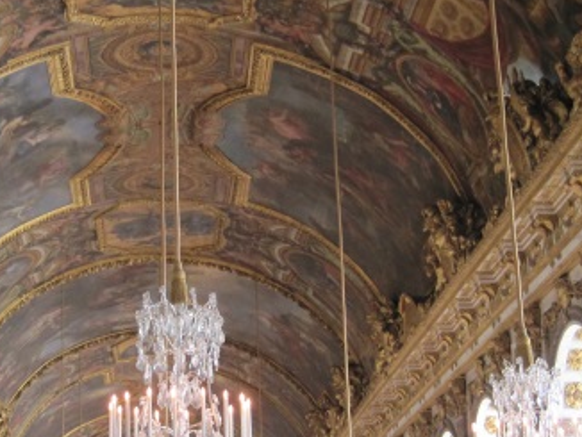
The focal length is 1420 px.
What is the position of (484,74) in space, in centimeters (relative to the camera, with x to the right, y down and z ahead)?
(228, -171, 1707)

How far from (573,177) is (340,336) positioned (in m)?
17.0

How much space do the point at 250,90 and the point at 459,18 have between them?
575 centimetres

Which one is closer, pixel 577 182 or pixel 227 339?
pixel 577 182

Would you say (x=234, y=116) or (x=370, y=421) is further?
(x=370, y=421)

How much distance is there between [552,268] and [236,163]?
986 centimetres

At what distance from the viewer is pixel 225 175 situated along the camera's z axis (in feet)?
84.5

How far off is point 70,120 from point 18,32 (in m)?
3.76

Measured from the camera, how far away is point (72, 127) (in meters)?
22.8

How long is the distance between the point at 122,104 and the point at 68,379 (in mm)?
19041

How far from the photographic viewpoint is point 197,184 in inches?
1044

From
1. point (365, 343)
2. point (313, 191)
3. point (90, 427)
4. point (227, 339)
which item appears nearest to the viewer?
point (313, 191)

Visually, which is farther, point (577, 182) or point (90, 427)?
point (90, 427)

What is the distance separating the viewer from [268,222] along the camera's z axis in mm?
27544

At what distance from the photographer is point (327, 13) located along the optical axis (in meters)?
18.6

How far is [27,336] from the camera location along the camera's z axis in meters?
33.4

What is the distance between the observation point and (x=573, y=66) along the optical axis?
14.1m

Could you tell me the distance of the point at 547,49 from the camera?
1489 centimetres

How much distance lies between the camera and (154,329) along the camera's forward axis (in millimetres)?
10657

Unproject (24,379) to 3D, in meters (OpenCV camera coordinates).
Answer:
(-6.91, 4.17, 36.36)

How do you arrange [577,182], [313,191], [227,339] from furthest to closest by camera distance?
[227,339] → [313,191] → [577,182]

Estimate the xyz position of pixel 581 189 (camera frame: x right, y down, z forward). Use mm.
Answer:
(2913, -285, 14623)

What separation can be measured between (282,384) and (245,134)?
17093 mm
